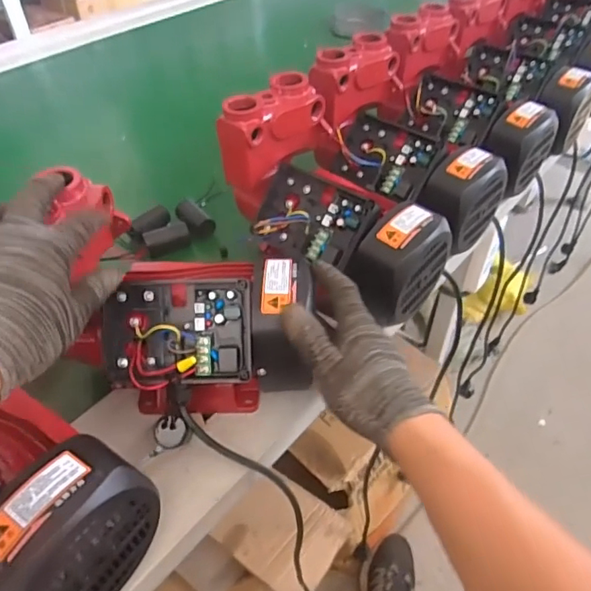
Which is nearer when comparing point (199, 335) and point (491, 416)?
point (199, 335)

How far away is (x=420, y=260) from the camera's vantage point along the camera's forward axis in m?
0.497

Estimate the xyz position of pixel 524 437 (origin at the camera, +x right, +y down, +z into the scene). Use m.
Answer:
(0.609, 0.377, 1.346)

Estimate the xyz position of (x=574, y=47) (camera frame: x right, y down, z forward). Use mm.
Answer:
(457, -406, 830)

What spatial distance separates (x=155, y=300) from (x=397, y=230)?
0.782ft

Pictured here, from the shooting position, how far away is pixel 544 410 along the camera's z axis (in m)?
1.339

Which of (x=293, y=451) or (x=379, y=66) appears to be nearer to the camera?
(x=379, y=66)

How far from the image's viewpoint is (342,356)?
1.275 feet

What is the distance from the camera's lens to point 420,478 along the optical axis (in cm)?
35.3

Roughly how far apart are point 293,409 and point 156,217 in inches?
12.77

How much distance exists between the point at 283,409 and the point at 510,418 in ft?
3.430

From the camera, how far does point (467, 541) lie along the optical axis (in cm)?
33.1

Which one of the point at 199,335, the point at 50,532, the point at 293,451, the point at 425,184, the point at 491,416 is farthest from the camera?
the point at 491,416

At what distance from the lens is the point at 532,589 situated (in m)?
0.301

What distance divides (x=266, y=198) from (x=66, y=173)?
21.3cm

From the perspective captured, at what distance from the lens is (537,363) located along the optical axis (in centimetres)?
137.7

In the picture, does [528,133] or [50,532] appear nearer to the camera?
[50,532]

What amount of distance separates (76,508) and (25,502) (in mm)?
31

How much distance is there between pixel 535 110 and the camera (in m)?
0.667

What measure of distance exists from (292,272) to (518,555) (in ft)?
0.883

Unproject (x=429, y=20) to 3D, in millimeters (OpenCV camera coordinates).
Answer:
(182, -374, 690)

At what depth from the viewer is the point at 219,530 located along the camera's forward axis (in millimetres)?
763

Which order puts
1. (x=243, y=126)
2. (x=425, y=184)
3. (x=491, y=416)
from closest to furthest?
(x=243, y=126)
(x=425, y=184)
(x=491, y=416)
